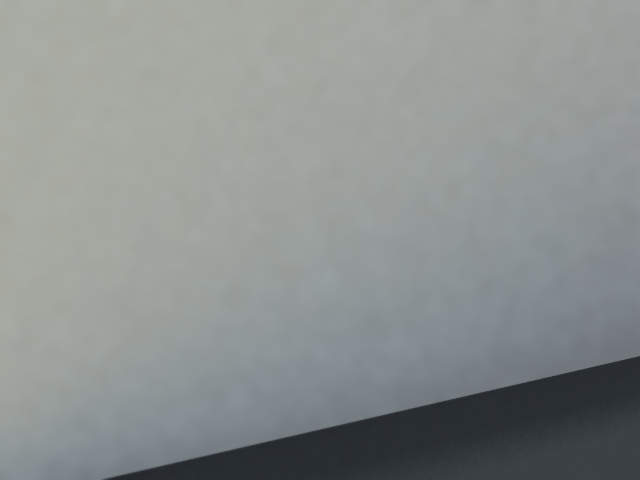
### Is the spot at pixel (625, 160) in front of the spot at pixel (346, 447), as seen from the camera? Return a boolean.
false

### Is the spot at pixel (459, 1) in front of the spot at pixel (146, 358), as seen from the camera? Return a boolean.
false

### Is the spot at pixel (25, 52) in front of the spot at pixel (558, 387), as seen from the camera? Return a boolean.
true

### What depth would a depth sensor at the camera report for the spot at pixel (308, 131)?
34.3 cm

